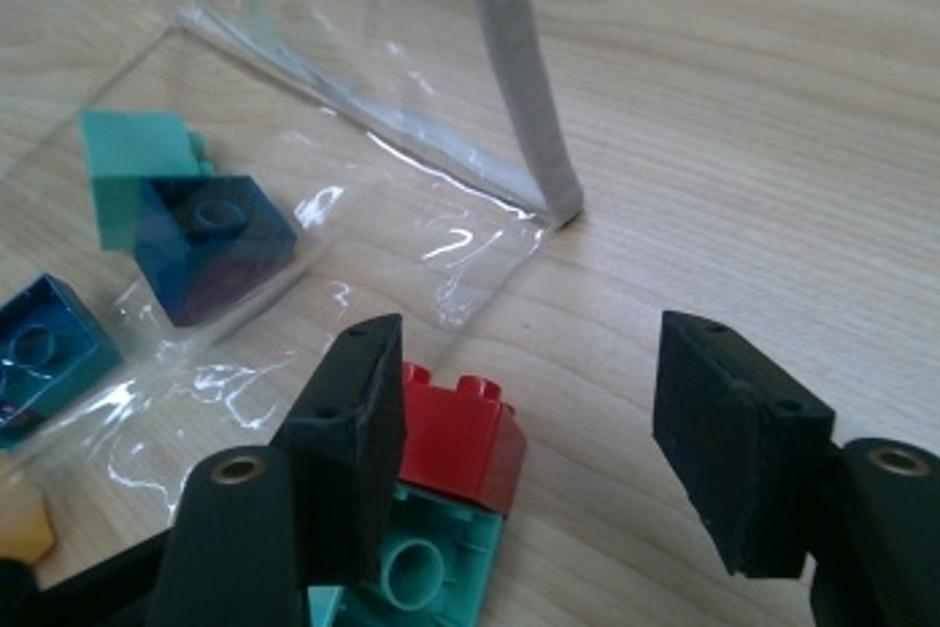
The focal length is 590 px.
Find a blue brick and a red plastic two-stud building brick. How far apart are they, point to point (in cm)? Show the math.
Blue brick: at (31, 358), depth ≈ 16.5 cm
Red plastic two-stud building brick: at (465, 447), depth ≈ 11.3 cm
Difference across the image ≈ 12.6 cm
Depth difference = 16.5 - 11.3 = 5.2 cm
Straight-line distance = √(difference across the image² + depth difference²) = √(12.6² + 5.2²) = 13.6 cm
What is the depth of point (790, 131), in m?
0.16
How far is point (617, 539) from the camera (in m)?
0.13
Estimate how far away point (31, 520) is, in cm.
14.8
